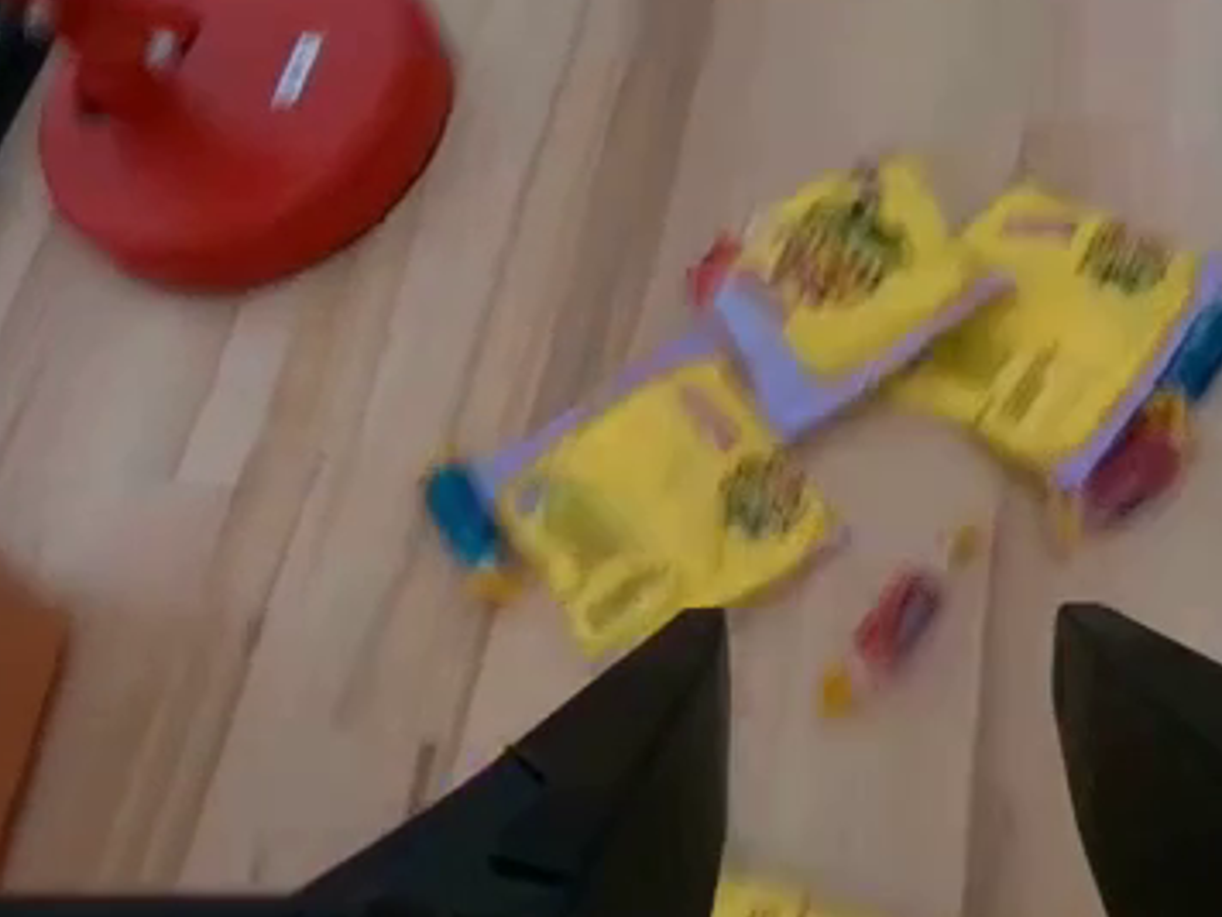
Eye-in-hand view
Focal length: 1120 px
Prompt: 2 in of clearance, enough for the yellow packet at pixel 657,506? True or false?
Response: False.

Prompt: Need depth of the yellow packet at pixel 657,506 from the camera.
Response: 12.0 in.

